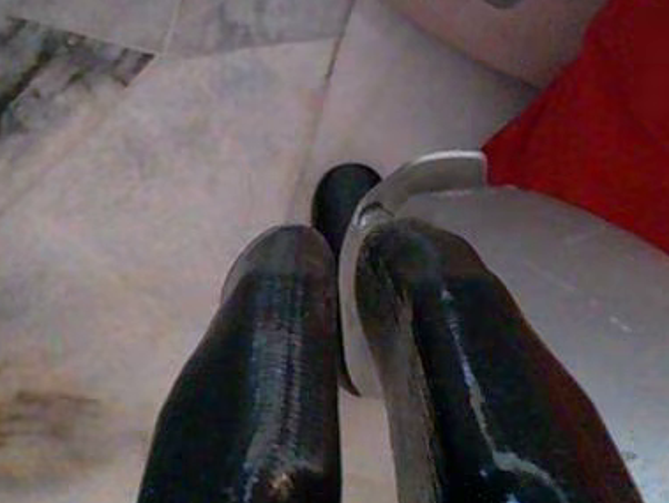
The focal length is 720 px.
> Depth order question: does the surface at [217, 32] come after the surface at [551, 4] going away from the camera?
Yes
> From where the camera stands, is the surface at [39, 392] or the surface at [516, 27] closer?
surface at [516, 27]
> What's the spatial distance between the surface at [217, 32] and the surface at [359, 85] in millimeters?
131
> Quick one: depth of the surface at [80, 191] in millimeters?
609
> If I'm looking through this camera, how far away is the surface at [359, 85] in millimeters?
612
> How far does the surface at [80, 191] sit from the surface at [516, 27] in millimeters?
383
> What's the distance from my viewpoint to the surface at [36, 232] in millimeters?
610
